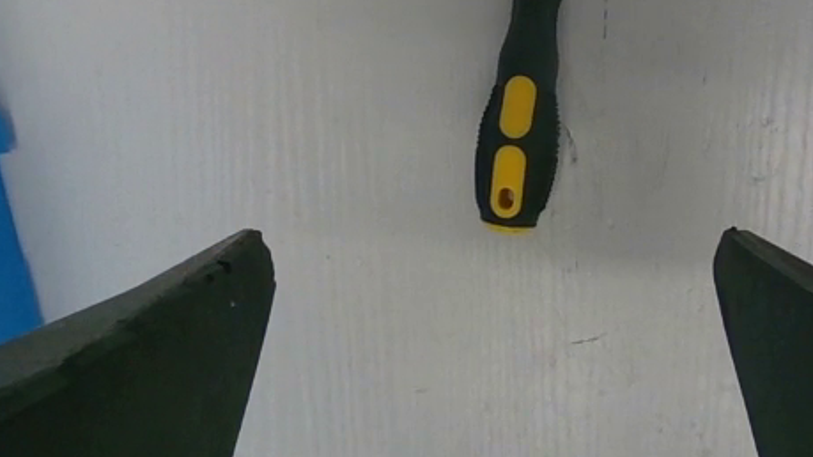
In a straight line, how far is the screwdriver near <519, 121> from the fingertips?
87 mm.
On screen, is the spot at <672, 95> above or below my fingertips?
Above.
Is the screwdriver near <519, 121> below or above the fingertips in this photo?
Above.
